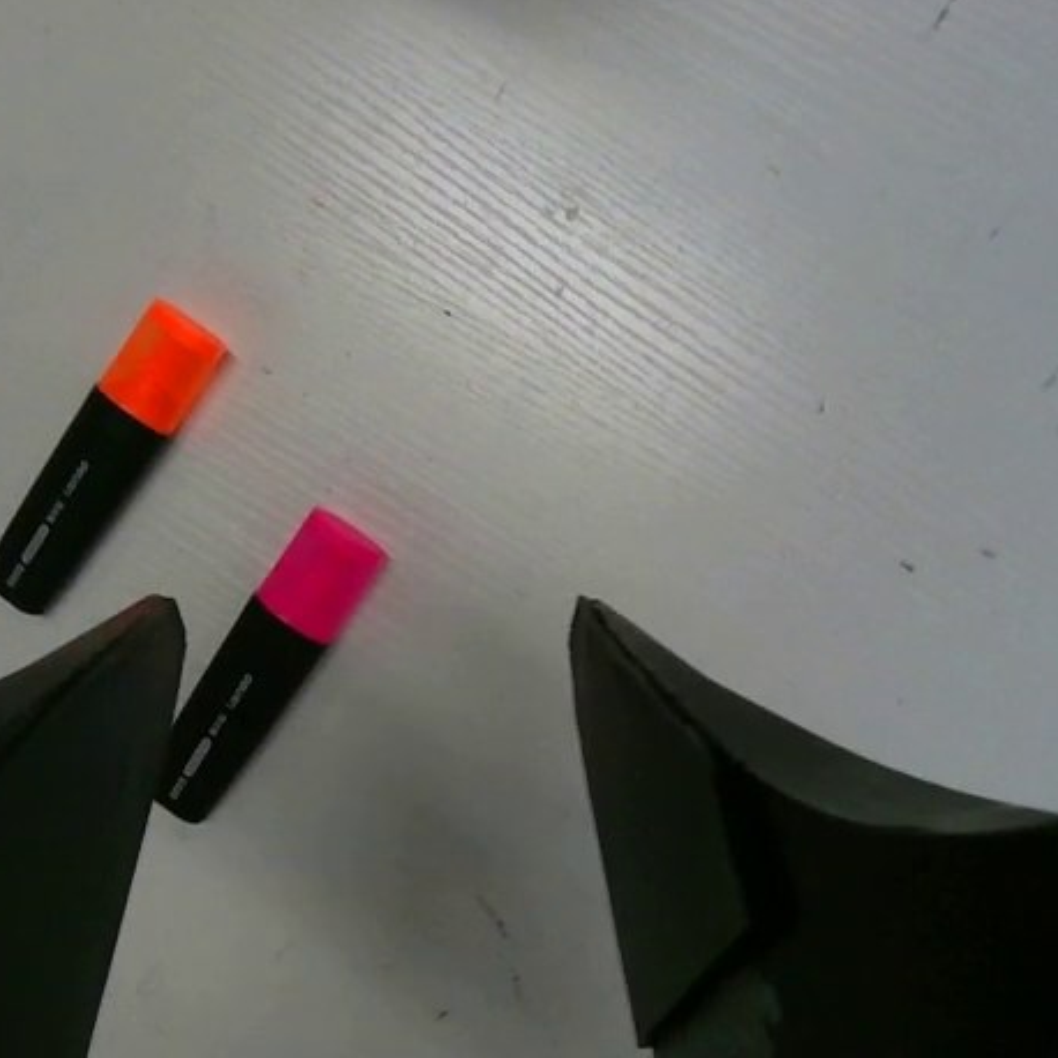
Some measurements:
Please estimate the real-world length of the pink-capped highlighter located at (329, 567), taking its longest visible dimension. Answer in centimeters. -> approximately 10.6 centimeters
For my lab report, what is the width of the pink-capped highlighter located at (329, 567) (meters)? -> approximately 0.026 meters
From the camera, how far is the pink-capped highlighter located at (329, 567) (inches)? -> approximately 10.3 inches
